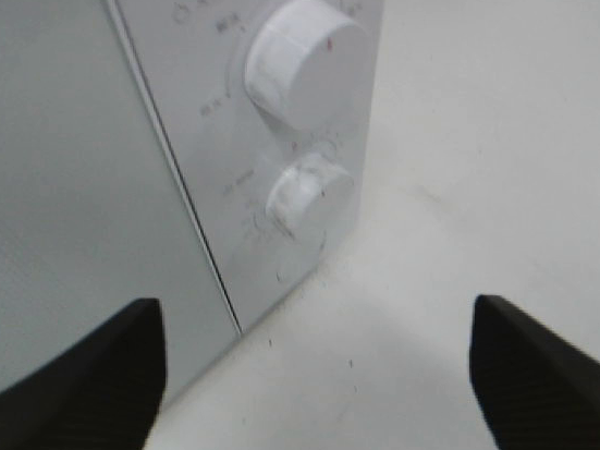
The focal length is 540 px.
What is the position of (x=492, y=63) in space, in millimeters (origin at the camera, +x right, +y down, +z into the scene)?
(162, -135, 442)

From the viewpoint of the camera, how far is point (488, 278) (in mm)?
338

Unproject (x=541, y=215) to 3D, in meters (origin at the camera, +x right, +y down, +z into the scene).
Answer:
(0.163, -0.007, 0.360)

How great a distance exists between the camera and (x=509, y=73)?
435mm

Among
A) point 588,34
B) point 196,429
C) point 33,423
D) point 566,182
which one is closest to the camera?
point 33,423

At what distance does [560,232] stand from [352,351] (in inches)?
6.29

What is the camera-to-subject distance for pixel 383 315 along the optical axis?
0.328 m

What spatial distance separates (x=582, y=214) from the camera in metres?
0.357

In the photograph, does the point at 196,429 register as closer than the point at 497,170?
Yes

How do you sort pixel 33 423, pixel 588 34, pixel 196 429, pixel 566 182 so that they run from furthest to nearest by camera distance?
pixel 588 34 > pixel 566 182 > pixel 196 429 > pixel 33 423

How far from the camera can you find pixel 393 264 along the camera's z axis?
347 millimetres

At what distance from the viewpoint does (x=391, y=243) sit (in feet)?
1.164

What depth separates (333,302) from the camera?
1.095 ft

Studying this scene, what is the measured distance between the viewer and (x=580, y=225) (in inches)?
13.88

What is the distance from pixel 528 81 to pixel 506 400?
396 mm

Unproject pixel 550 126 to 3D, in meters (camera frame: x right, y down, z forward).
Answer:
(0.190, -0.074, 0.402)

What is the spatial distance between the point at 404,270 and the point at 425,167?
0.087 metres

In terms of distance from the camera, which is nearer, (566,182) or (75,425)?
(75,425)

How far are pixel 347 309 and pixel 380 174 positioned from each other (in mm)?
106

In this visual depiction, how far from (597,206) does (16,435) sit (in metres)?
0.374

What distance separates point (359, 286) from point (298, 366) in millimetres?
63

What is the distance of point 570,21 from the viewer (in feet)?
1.536
